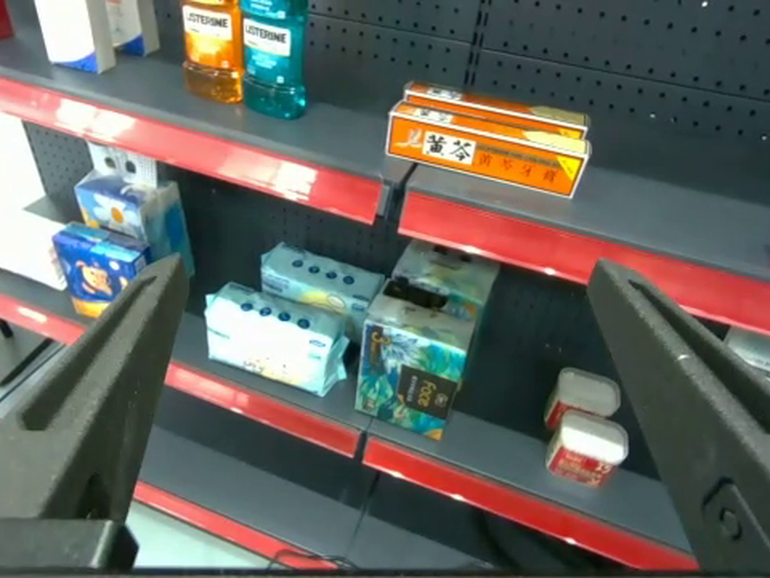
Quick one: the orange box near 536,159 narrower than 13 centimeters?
yes
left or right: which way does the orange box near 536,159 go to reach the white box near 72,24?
left
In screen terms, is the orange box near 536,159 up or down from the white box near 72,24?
down
